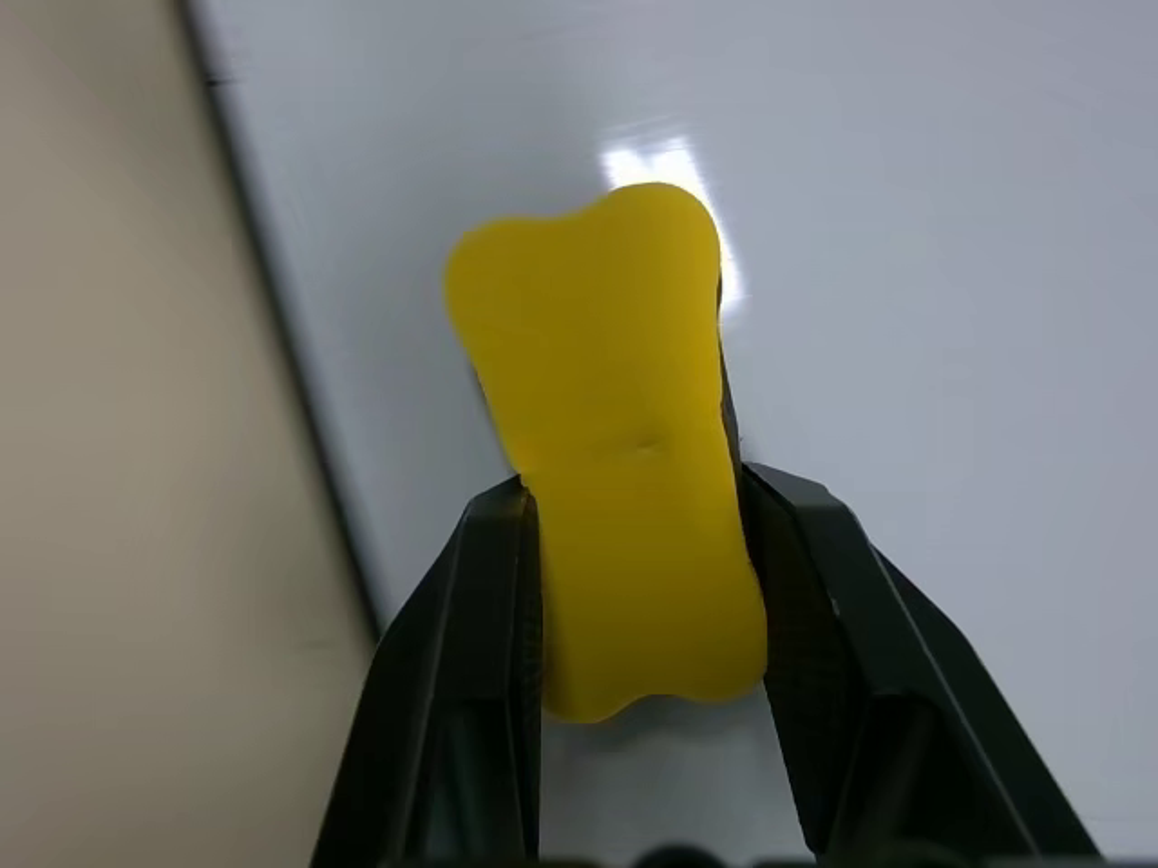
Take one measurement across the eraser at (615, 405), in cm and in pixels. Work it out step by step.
Physical span ≈ 6.0 cm
Opposite edges: (568, 215), (688, 699)
Apparent span = sqrt((688 - 568)^2 + (699 - 215)^2) = 499 px
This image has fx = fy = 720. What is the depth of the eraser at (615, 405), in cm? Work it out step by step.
Distance = focal length * physical span / apparent span = 720 * 6.0 / 499 = 8.7 cm
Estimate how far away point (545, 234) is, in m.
0.089
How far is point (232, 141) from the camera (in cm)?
11.7
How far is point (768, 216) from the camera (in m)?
0.108
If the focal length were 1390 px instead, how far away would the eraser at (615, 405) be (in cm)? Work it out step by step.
Distance = focal length * physical span / apparent span = 1390 * 6.0 / 499 = 16.7 cm
